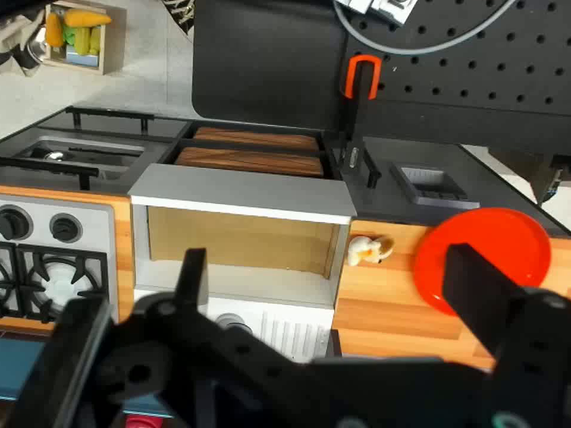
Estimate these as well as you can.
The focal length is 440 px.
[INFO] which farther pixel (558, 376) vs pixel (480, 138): Pixel (480, 138).
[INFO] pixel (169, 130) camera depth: 100 cm.
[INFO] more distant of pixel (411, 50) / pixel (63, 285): Pixel (63, 285).
